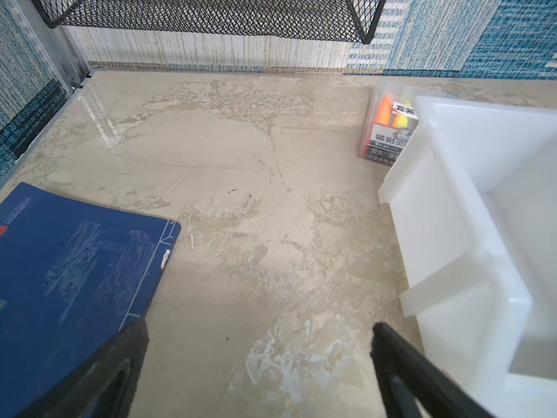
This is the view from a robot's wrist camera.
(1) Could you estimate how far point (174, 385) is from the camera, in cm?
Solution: 13.6 cm or so.
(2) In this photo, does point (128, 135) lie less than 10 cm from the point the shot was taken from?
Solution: no
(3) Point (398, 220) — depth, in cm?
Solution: Maybe 20.2 cm.
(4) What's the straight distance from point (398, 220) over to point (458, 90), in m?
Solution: Around 0.279 m.
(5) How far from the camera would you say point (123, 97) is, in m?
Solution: Depth: 0.291 m.
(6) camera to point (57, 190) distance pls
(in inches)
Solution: Approximately 7.9 in.
